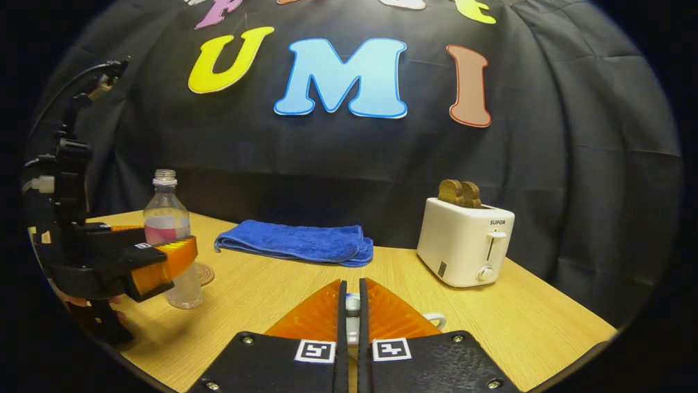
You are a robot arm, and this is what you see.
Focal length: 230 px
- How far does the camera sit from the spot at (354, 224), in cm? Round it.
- The spot at (354, 224) sits about 57cm away.
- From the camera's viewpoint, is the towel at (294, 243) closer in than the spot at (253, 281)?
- No
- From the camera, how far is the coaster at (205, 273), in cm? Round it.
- 31cm or so.
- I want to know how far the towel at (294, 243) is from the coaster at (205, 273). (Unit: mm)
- They're about 207mm apart.
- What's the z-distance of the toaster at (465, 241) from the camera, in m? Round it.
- About 0.32m from the camera.
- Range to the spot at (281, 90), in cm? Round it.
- Its depth is about 52cm.
